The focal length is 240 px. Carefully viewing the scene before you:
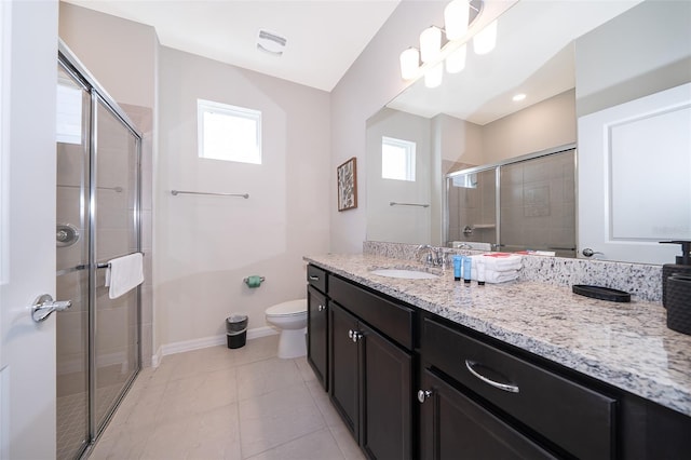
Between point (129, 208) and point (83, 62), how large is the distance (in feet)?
3.74

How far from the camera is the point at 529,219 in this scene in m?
1.02

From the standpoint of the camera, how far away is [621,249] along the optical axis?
2.51 feet

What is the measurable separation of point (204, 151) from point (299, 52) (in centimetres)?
126

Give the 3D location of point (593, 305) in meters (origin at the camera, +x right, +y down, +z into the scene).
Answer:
(0.67, 0.20, 0.65)

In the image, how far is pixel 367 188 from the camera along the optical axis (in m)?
2.02

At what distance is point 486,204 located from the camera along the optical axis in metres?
1.20

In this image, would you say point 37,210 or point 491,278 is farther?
point 491,278

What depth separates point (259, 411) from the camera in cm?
144

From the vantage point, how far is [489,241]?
1.19 meters

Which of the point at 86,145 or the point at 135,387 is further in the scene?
the point at 135,387

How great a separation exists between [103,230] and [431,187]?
2009mm

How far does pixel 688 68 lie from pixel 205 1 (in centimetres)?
246

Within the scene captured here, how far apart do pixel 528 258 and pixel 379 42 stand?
1.91 m

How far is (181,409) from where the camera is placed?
1.46 m

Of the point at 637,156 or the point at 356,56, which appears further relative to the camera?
the point at 356,56

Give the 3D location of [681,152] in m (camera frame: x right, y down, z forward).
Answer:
(0.91, -0.21, 0.65)

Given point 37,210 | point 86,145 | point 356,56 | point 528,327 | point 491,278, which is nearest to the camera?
point 528,327

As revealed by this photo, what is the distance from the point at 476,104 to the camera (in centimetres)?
122

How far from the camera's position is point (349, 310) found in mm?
1181

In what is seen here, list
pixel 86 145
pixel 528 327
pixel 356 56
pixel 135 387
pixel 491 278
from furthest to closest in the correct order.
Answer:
pixel 356 56 → pixel 135 387 → pixel 86 145 → pixel 491 278 → pixel 528 327

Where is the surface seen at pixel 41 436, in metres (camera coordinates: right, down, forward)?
(-0.83, 0.56, 0.66)

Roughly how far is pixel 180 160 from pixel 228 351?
5.80 feet
